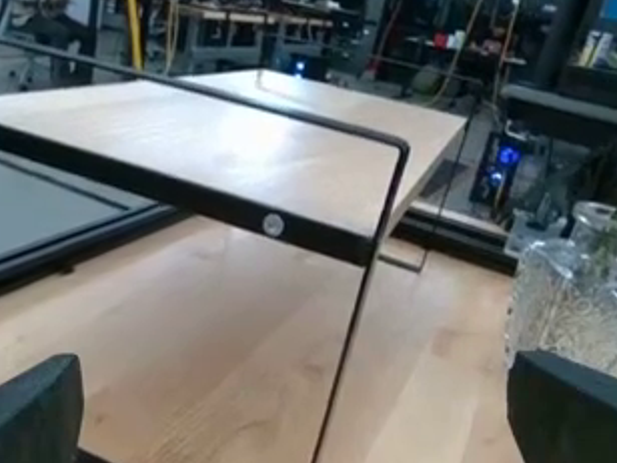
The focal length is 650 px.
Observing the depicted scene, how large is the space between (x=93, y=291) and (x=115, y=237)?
8.1 centimetres

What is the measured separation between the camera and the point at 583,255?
0.418 m

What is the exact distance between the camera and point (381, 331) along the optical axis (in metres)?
0.485

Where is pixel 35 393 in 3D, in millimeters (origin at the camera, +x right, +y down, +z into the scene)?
(-38, 22, 84)

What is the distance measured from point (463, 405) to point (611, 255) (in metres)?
0.127

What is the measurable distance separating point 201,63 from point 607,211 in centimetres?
352.1

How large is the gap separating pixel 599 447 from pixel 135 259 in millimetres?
451

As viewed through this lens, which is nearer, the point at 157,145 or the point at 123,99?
the point at 157,145

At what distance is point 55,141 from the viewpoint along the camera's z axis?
249 mm

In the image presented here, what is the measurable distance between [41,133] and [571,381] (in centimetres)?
22.6

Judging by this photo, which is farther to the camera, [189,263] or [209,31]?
[209,31]

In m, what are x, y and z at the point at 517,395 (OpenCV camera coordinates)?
(0.033, 0.026, 0.107)

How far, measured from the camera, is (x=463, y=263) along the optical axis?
2.211 ft

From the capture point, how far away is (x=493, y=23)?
3.889 metres

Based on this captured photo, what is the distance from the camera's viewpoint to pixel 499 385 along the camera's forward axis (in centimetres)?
45.2

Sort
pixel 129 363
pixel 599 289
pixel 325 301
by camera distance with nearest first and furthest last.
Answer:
pixel 129 363, pixel 599 289, pixel 325 301

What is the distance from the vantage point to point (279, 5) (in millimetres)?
3941

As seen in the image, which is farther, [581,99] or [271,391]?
[581,99]

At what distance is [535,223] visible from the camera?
0.784m

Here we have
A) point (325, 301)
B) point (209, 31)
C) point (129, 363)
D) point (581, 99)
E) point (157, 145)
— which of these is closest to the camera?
point (157, 145)

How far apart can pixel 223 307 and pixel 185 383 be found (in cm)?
10.4

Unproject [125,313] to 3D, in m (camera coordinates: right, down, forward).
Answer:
(-0.123, 0.055, 0.421)

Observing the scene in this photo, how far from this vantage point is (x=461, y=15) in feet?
12.859
